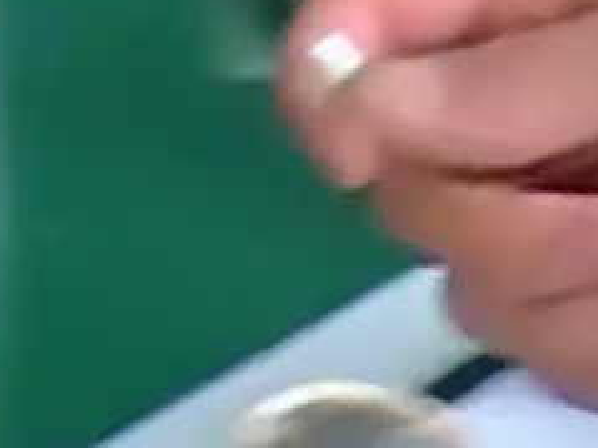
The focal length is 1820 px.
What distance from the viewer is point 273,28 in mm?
827

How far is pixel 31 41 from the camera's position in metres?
0.846

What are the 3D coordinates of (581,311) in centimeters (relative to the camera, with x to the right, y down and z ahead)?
(4.2, 1.3, 27.6)

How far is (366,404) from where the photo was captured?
39.2cm

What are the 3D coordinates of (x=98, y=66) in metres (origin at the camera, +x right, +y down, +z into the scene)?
(-0.094, -0.074, 0.850)

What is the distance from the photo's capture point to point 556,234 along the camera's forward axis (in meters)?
0.271

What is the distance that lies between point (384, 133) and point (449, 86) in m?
0.012

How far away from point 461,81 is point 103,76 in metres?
0.597

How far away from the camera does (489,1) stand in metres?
0.288

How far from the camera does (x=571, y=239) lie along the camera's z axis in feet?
0.887

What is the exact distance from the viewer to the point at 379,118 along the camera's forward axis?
0.266 meters

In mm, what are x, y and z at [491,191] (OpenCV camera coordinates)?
(29, -5, 274)

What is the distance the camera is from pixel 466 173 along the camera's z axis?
0.898 ft

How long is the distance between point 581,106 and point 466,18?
2.9 cm

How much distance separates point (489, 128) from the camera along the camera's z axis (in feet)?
0.878
